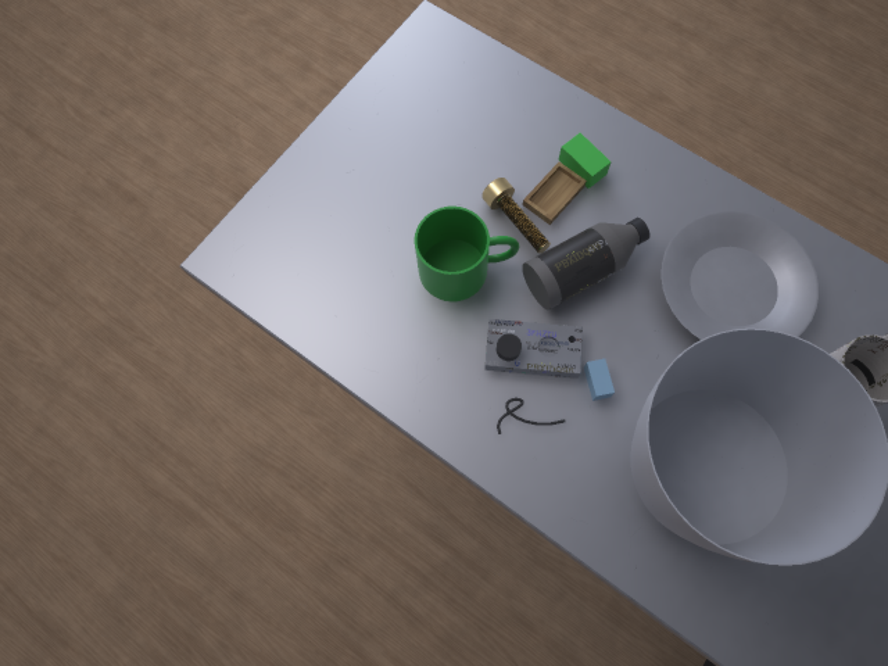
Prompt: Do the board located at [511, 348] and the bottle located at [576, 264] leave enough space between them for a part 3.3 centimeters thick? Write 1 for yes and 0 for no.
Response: 0

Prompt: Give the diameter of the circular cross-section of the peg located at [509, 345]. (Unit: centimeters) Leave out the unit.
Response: 2.9

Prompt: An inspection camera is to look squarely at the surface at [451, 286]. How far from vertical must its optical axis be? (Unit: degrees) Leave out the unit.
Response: 90

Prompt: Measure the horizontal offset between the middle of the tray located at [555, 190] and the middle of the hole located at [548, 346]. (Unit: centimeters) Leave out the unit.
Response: 20.9

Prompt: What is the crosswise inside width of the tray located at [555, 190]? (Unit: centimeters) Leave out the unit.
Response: 3.5

